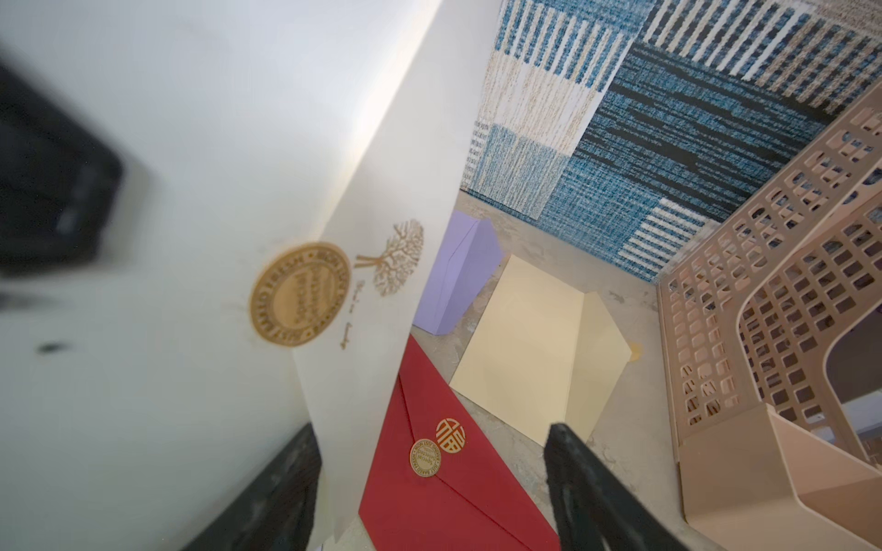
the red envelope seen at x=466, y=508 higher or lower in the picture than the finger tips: lower
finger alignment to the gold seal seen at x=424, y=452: 1.0 cm to the left; 14.3 cm down
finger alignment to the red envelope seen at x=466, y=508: 2.2 cm to the right; 16.1 cm down
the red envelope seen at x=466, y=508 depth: 23.1 cm
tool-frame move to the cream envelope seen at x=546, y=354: 12.3 cm to the right; 14.4 cm down; 21.2 cm forward
